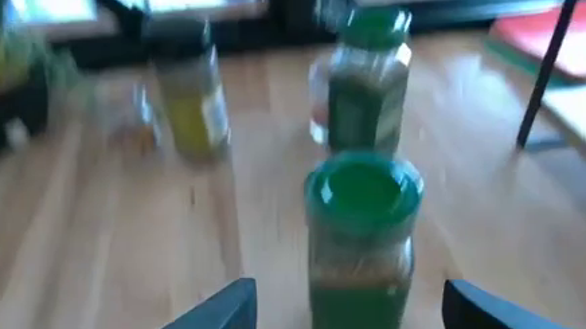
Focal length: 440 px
side-to-side offset of the green-lidded jar at column 363, row 253 from fingertips
Roughly is fine. -> 1 cm to the right.
How far must you still advance to be level with the green-lidded jar at column 363, row 253? Roughly is fine. -> 5 cm.
